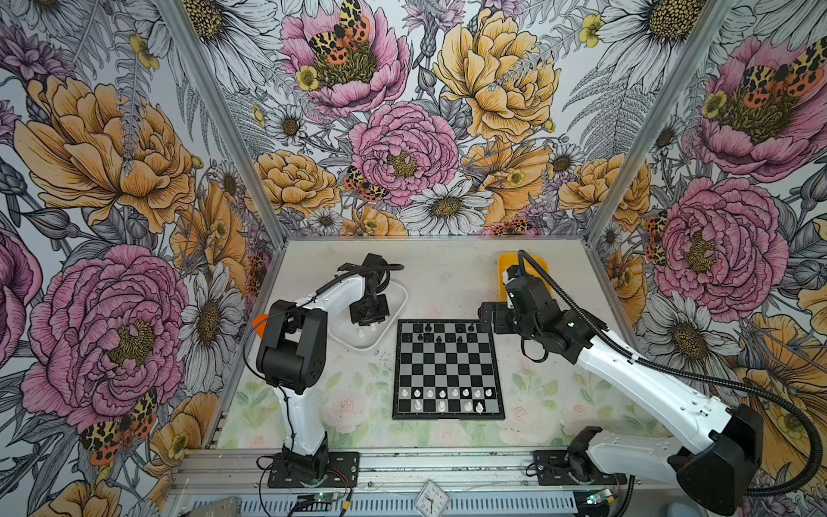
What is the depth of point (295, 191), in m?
1.124
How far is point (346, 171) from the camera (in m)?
1.072
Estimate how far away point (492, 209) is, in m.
1.197
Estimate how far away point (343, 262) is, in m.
1.181
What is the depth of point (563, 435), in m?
0.804
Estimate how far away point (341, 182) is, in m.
1.106
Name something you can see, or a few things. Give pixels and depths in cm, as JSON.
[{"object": "black and silver chessboard", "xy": [453, 373], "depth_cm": 89.3}, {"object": "aluminium front rail", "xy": [488, 470], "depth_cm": 76.6}]
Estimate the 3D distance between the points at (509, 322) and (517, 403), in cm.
30.5
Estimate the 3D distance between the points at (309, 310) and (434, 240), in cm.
79.2
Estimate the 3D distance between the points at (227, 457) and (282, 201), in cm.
78.6
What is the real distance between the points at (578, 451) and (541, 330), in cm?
29.8
